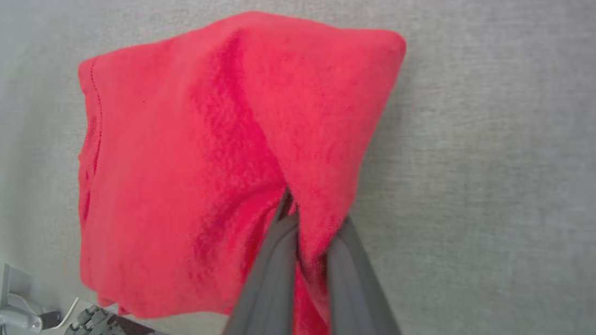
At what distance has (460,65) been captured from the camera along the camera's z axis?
5.00 inches

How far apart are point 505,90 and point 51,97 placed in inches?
14.23

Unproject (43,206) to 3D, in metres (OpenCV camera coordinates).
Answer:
(-0.244, 0.037, 0.251)

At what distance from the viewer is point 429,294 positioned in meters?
0.129

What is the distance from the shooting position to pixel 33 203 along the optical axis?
0.258 metres

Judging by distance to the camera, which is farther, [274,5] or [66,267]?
[66,267]

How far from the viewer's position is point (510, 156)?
0.118 m

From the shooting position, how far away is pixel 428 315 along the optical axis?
12.9cm

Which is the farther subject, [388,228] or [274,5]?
[274,5]

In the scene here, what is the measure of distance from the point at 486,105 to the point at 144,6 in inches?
10.10

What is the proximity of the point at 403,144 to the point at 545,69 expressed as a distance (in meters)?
0.073

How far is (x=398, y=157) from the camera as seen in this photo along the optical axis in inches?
5.32

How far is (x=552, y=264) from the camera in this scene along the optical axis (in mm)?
111

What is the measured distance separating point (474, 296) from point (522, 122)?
0.087m

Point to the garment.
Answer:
[190, 163]

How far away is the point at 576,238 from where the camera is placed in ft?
0.353

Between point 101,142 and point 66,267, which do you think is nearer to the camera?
point 101,142

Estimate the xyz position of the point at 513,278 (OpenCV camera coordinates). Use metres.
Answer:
(0.101, 0.052, 0.117)
